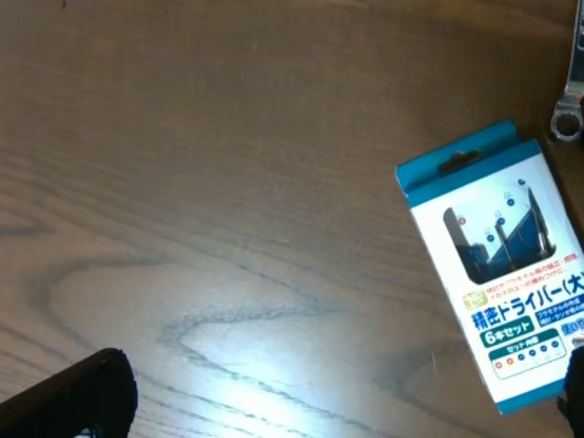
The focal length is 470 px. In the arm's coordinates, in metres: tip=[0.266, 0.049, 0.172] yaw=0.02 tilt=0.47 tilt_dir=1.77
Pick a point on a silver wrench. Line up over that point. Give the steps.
Silver wrench: pixel (566, 116)
Spot straight below the gripper: (371, 283)
Offset right in the image ≈ 0.112 m
Offset up in the image ≈ 0.098 m
Image right, in the arm's axes = (cos(yaw), sin(yaw)) = (cos(0.02), sin(0.02)) = (1.000, 0.020)
Image up, in the arm's axes = (-sin(yaw), cos(yaw)) = (-0.020, 1.000)
Move = offset right · image right + offset up · image up = 0.112 · (1.000, 0.020) + 0.098 · (-0.020, 1.000) = (0.110, 0.100) m
Goal = tip + move = (0.266, 0.049) + (0.110, 0.100) = (0.376, 0.149) m
Distance to move = √(0.110² + 0.100²) = 0.149 m
Already lined up (within 0.02 m)? 0.149 ≥ 0.02, so no
